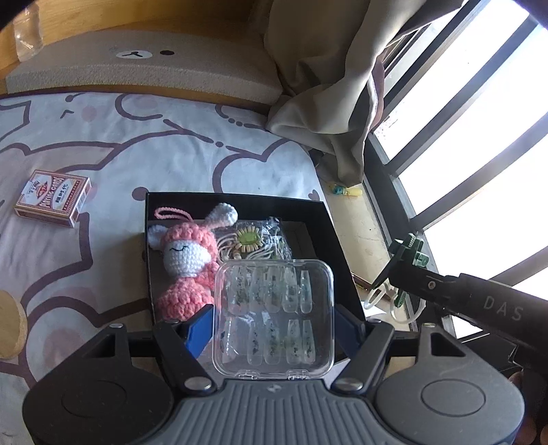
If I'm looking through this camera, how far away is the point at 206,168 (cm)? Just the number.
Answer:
32.7
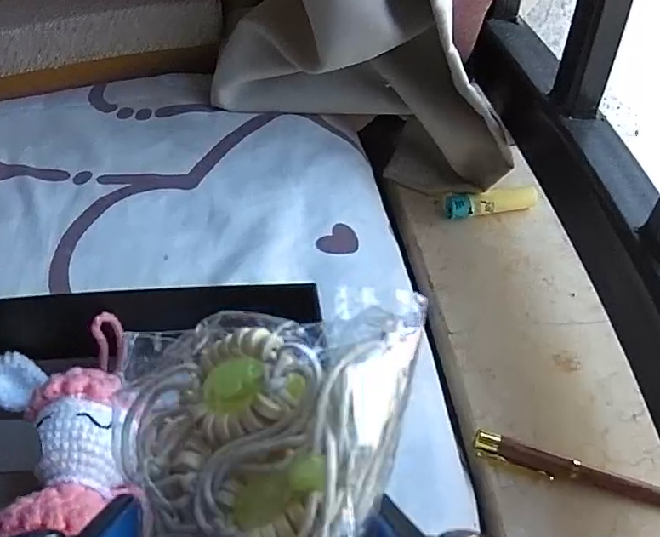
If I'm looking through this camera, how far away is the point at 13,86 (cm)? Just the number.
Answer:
44.3
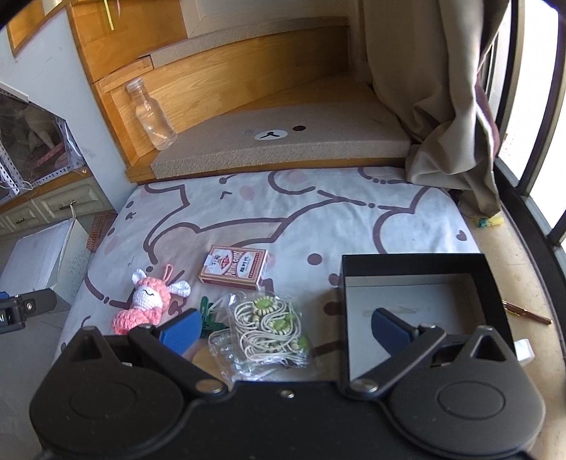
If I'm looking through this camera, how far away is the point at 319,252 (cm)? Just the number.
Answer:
38.3
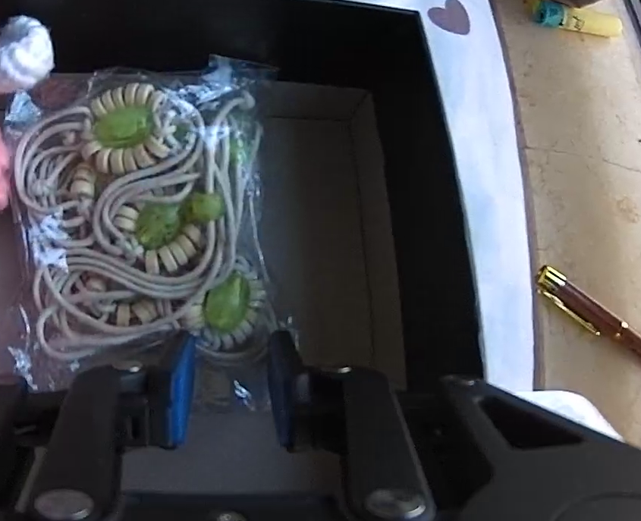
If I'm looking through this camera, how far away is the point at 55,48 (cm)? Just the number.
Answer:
14.9
